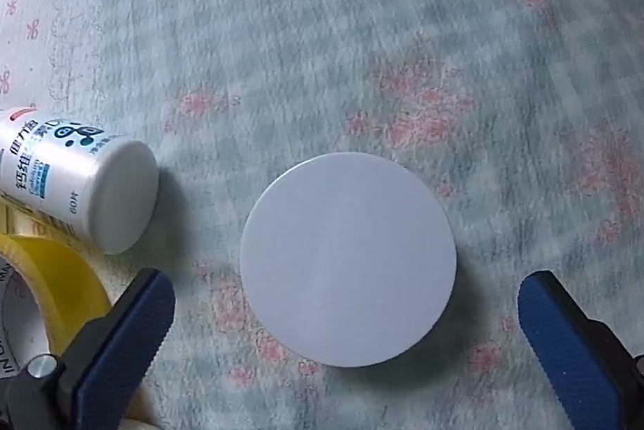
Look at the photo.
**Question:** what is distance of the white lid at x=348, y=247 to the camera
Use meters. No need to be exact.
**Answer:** 0.13 m

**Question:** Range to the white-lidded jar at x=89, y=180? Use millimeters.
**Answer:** 139 mm

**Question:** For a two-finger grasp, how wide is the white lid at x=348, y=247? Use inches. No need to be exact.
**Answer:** 3 in

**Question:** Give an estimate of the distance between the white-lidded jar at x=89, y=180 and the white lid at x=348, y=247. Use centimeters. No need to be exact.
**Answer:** 10 cm

